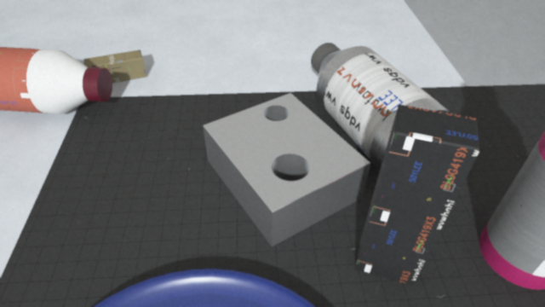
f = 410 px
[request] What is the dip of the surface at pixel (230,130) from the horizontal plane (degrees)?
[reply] 0
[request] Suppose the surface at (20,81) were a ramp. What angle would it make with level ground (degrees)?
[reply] 57
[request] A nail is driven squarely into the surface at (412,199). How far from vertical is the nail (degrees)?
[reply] 90
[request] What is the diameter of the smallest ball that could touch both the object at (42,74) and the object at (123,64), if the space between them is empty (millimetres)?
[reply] 9
